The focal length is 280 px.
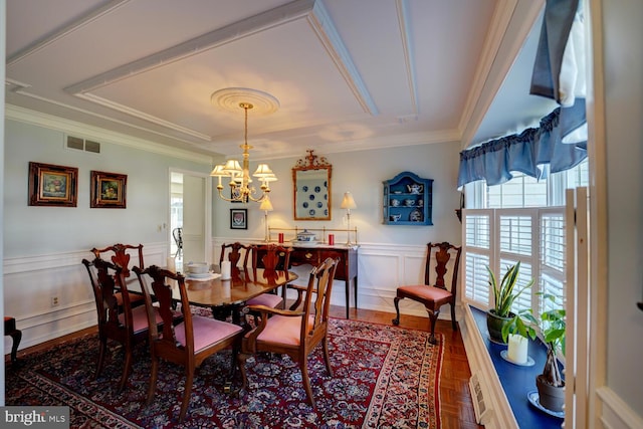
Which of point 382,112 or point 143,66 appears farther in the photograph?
point 382,112

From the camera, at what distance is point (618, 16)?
66cm

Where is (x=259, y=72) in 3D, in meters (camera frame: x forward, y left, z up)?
(2.07, 0.46, 1.06)

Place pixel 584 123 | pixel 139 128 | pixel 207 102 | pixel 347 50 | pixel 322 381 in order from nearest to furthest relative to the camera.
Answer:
pixel 584 123 < pixel 347 50 < pixel 322 381 < pixel 207 102 < pixel 139 128

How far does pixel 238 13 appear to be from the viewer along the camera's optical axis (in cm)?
149

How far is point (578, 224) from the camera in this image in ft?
2.71

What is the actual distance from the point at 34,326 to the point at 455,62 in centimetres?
457

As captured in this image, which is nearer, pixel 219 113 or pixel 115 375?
pixel 115 375

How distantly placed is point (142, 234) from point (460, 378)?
4.11m

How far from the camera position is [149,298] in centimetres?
180

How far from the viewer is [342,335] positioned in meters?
3.02

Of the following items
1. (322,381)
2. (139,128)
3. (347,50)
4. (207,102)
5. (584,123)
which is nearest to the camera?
(584,123)

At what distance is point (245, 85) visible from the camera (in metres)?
2.27

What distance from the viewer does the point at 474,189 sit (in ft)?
10.5

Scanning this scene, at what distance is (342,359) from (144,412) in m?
1.52

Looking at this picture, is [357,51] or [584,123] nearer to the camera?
[584,123]

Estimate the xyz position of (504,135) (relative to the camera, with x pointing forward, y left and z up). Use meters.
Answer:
(2.52, -1.67, 0.72)

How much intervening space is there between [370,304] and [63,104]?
13.6ft

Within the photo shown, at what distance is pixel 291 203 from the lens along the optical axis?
4359 millimetres

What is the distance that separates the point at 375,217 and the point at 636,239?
3.26 metres

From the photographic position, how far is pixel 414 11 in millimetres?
1469

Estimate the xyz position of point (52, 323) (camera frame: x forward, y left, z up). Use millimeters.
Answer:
(2980, 2903, -1172)

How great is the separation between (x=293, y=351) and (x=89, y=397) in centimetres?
148
